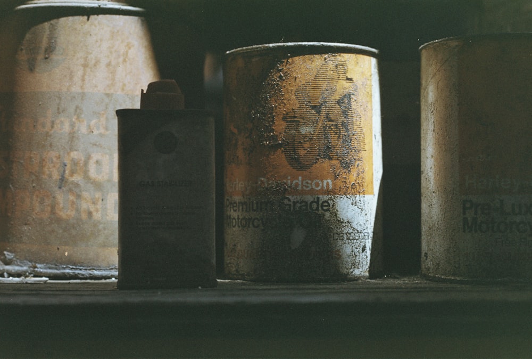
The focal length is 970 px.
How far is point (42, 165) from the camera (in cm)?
61.5
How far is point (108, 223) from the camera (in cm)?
62.1
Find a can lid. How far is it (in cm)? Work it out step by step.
Position in the image: (307, 48)
Endpoints: (225, 52), (377, 50)
Apparent size = √((377 - 225)² + (52 - 50)²) = 152 px
True size ≈ 9.5 cm
Distance = focal length · true size / apparent size = 970 · 9.5 / 152 = 60.6 cm
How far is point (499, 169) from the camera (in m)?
0.570
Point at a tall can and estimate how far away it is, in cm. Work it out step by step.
Position in the image: (302, 162)
Endpoints: (302, 42), (302, 280)
Apparent size = 280 - 42 = 238 px
True size ≈ 14.8 cm
Distance = focal length · true size / apparent size = 970 · 14.8 / 238 = 60.3 cm
